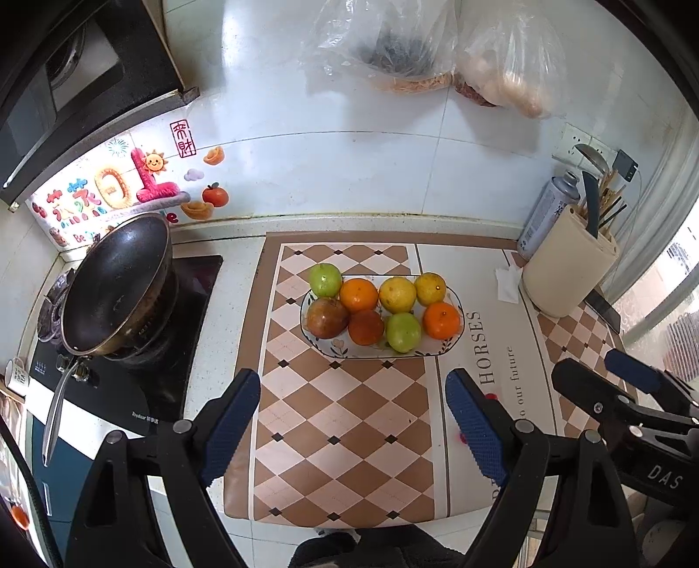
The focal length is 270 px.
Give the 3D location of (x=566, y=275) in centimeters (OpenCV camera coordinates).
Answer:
(41.0, -4.1, 39.2)

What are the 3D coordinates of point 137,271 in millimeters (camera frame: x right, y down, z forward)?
(-455, -54, 436)

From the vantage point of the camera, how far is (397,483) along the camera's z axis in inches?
12.41

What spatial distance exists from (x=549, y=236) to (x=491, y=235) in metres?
0.18

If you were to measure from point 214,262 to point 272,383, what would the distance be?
1.021ft

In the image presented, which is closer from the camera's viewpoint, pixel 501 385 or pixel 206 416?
pixel 206 416

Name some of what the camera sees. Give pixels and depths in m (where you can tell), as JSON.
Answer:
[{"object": "black wok", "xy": [116, 284]}, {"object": "oval white plate", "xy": [446, 345], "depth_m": 0.416}]

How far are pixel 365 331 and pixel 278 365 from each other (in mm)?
153

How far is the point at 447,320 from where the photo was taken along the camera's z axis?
0.41 meters

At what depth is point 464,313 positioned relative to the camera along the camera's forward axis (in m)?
0.47

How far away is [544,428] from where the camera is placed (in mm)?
343

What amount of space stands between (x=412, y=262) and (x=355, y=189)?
0.19 metres

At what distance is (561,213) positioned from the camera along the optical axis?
1.269 feet

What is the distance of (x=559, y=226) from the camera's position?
15.08 inches

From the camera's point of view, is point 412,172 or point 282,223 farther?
point 282,223

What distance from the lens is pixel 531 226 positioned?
510mm

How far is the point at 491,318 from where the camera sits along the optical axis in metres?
0.47

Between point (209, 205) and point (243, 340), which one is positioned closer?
point (243, 340)
